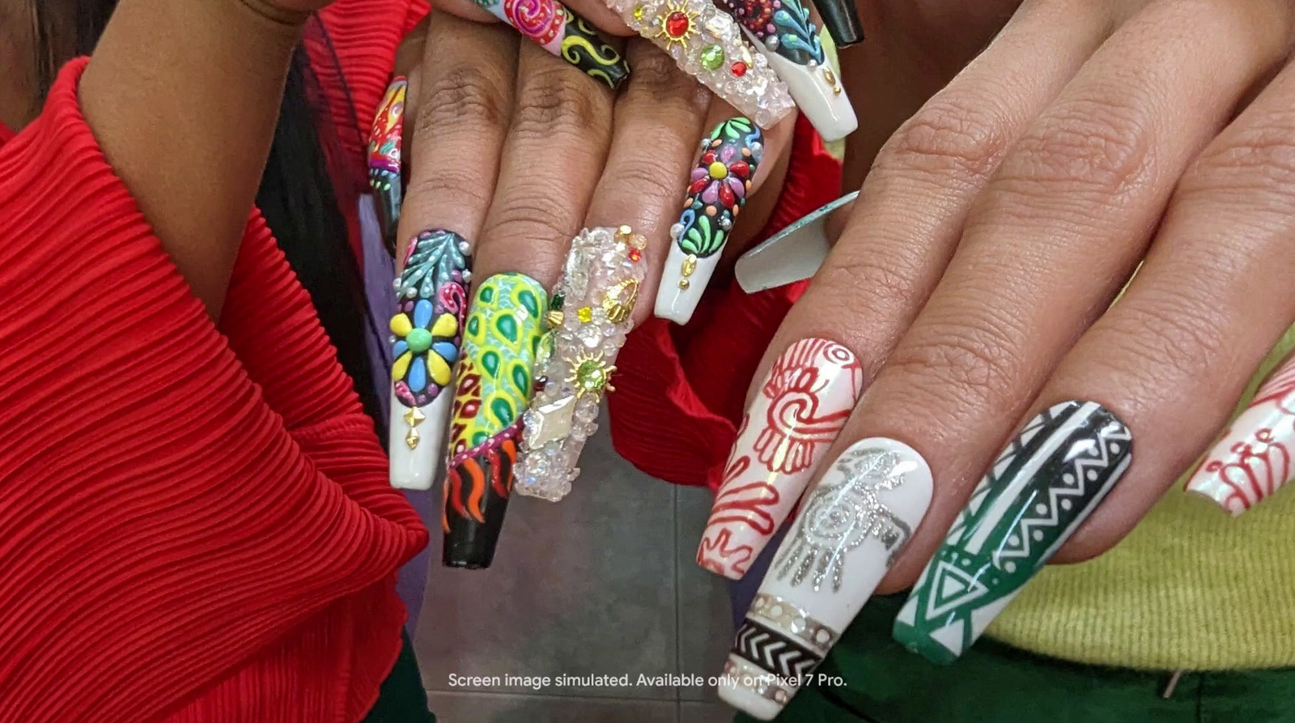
real length of the chevron pattern nail art @ [1014, 524] ... 4.1 centimeters
farther from viewpoint the chevron pattern nail art @ [1014, 524] vs the coffin shaped nail @ [489, 414] ... the coffin shaped nail
spatial distance the chevron pattern nail art @ [1014, 524] to the coffin shaped nail @ [489, 414] ... 7.7 centimeters
width across the chevron pattern nail art @ [1014, 524] ... 1.3 centimeters
